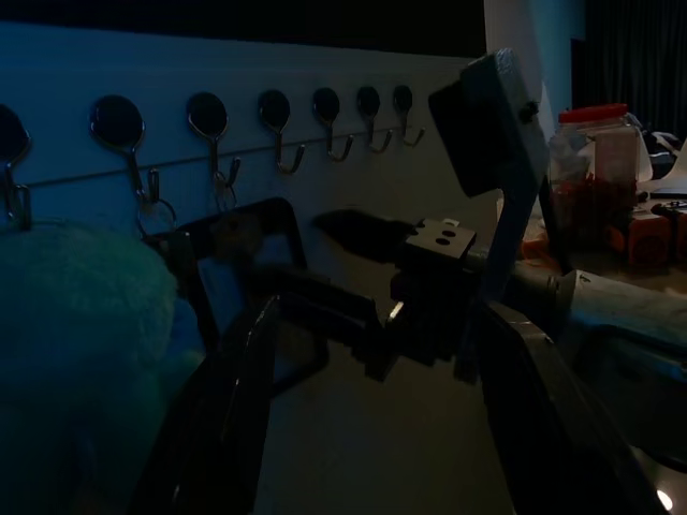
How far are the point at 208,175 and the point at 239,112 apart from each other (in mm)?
38

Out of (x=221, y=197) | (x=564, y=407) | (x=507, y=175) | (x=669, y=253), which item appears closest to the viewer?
(x=564, y=407)

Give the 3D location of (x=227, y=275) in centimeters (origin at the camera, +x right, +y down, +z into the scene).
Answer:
(-5.8, 0.7, 21.6)

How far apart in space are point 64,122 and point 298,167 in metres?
0.121

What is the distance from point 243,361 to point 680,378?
6.29 inches

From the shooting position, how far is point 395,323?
0.634 ft

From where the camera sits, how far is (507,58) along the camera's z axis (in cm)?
15.1

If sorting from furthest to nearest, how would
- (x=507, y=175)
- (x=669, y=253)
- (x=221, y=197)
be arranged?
(x=669, y=253) → (x=221, y=197) → (x=507, y=175)

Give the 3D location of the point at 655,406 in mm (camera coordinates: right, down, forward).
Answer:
(118, 55, 160)

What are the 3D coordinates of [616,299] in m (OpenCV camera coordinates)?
(0.108, 0.015, 0.169)

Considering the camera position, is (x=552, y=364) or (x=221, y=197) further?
(x=221, y=197)

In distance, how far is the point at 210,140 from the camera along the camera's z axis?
0.203 meters

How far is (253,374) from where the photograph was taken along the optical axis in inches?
3.33

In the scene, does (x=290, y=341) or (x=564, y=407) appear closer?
(x=564, y=407)

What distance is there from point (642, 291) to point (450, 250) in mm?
78

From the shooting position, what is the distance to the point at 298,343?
243mm

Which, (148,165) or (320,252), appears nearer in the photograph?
(148,165)

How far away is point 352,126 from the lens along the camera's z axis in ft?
0.918

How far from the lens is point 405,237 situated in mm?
195

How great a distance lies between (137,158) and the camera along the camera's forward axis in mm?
175

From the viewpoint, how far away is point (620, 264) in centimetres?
75.7

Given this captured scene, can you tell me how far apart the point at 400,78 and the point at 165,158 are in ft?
0.638

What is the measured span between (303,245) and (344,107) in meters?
0.093
